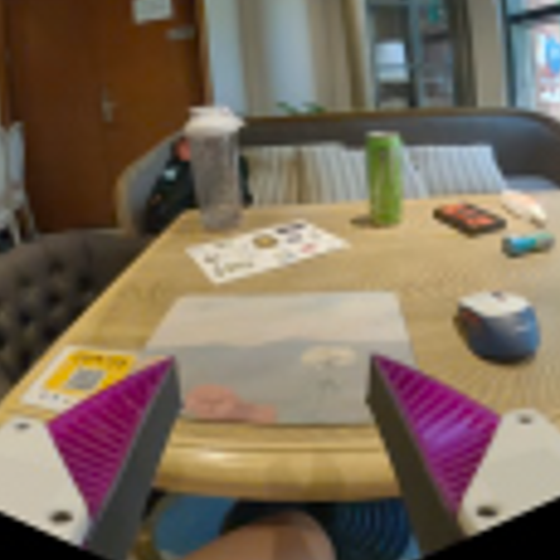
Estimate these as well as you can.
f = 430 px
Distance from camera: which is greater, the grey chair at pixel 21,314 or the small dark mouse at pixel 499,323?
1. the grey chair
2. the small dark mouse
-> 1.
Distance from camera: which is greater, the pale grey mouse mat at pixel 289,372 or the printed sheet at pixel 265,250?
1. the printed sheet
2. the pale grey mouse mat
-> 1.
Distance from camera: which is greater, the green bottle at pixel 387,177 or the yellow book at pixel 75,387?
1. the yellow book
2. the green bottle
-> 2.
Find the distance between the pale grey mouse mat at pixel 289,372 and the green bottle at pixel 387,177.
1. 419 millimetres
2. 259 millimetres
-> 1.
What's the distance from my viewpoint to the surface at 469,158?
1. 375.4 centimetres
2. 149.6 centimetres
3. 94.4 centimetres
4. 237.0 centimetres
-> 2.
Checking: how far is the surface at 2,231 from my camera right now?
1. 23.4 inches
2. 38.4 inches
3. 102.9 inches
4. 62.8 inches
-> 3.
